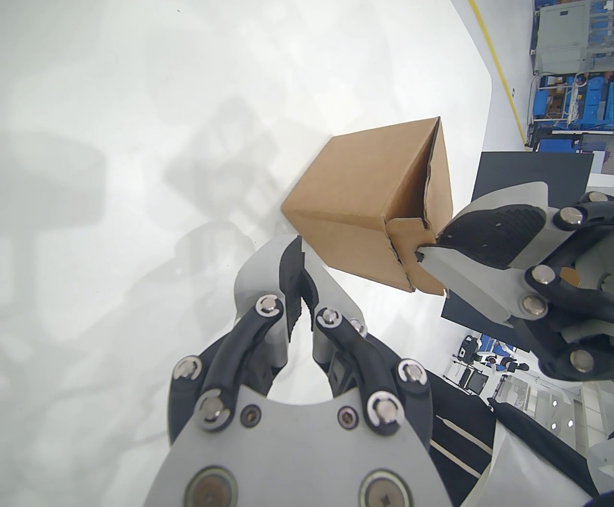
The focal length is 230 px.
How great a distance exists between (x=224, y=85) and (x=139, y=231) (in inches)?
3.76

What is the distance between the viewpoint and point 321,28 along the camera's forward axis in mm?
159

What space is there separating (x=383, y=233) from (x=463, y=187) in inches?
17.07

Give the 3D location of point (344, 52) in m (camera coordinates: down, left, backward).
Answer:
(-0.165, -0.037, -0.177)

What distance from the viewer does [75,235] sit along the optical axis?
0.331 feet

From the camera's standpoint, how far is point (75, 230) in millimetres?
101

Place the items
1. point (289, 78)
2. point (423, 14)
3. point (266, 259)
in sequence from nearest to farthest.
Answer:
point (266, 259) → point (289, 78) → point (423, 14)

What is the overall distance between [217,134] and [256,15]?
3.05 inches

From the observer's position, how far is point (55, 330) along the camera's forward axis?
4.04 inches

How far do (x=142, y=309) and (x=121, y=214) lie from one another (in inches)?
2.12

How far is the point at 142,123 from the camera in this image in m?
0.11

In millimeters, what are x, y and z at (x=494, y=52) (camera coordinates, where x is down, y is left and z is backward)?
(-2264, -2166, -2261)

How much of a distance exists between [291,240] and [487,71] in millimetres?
562

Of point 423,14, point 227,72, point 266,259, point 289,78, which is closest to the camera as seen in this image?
point 266,259

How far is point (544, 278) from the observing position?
8.5 cm

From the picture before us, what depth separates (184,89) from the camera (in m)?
0.12

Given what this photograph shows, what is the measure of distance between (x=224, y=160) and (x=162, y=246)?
6.3 cm

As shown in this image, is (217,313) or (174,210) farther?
(217,313)

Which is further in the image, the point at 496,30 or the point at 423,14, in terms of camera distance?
the point at 496,30

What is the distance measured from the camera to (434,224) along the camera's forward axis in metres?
0.12

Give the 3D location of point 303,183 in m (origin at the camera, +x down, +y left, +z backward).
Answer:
(-0.055, -0.003, -0.173)

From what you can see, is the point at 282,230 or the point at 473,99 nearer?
the point at 282,230

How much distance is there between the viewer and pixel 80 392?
4.50 inches
